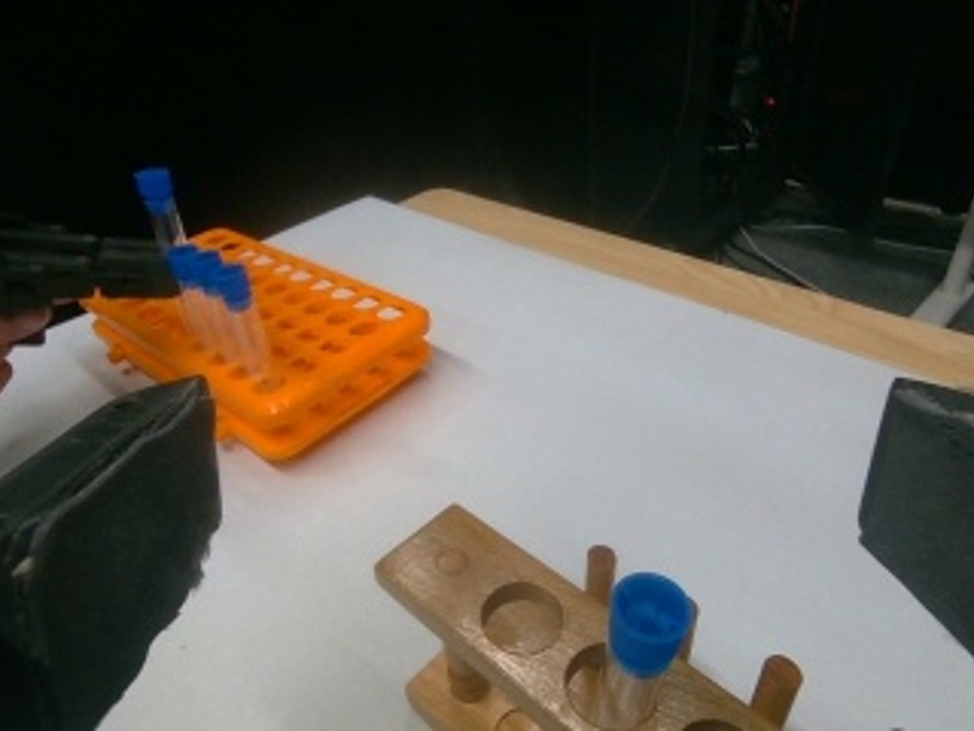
The location of the orange rack near x=345, y=327: how do I move the blue-capped tube near x=156, y=190 there, using the camera's left/right, up/down and forward/back? No need to be exact. Answer: Right 9 cm, down 7 cm, forward 6 cm.
To place the blue cap near x=652, y=616 at the blue-capped tube, would a person move it down or up in the picture? Answer: Up.
Using the blue-capped tube as the anchor, say whether the blue cap near x=652, y=616 is right or left of it in the image. Answer: Right.
